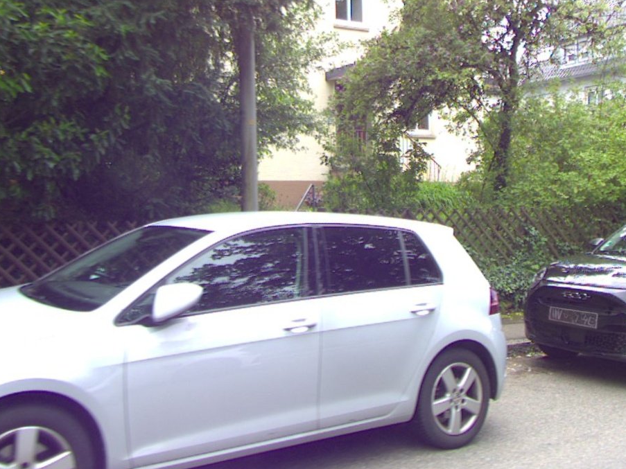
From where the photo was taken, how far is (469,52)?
10.3m

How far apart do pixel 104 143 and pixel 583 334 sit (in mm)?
4639

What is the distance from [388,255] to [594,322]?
2338mm

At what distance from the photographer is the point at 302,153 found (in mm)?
18356

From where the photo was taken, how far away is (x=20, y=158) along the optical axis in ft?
18.8

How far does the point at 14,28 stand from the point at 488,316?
4.09 meters

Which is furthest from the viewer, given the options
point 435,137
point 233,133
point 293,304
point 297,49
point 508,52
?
point 435,137

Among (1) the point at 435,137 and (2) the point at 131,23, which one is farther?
(1) the point at 435,137

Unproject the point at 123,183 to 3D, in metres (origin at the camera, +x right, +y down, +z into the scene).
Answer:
(-2.62, -0.67, 9.26)

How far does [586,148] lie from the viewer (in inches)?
411

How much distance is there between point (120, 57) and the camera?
20.3 feet

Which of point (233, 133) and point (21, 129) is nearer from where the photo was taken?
point (21, 129)

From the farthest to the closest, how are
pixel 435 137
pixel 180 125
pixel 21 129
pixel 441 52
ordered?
pixel 435 137 → pixel 441 52 → pixel 180 125 → pixel 21 129

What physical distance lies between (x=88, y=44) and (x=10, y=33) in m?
0.61

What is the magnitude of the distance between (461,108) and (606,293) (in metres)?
8.07

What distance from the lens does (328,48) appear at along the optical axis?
982 cm

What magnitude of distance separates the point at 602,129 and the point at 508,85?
1.59m

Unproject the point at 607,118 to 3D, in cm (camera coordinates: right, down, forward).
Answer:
(466, -179, 1098)

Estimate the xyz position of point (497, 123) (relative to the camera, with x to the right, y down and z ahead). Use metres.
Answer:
(3.12, -1.81, 11.66)

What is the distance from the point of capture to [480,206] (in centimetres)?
1100

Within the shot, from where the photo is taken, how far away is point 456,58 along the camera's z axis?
11.1m

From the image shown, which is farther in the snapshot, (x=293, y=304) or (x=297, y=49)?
(x=297, y=49)

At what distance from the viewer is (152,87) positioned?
20.7 ft
